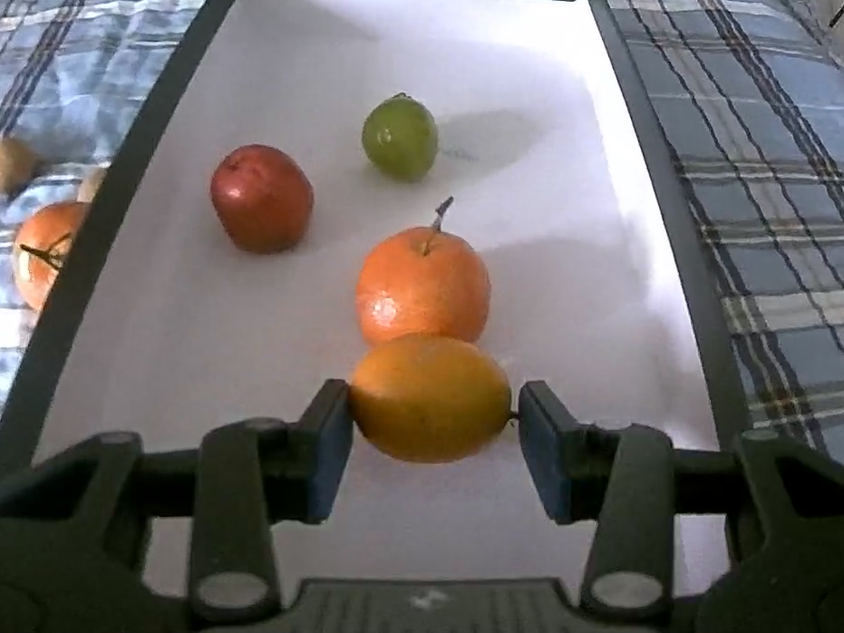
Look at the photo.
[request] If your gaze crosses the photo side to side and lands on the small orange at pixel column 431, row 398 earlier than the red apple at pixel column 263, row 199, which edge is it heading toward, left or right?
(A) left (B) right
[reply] (A)
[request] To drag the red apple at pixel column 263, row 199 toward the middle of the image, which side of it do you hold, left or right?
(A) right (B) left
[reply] (A)
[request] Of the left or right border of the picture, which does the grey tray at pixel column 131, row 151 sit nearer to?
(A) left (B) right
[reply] (A)
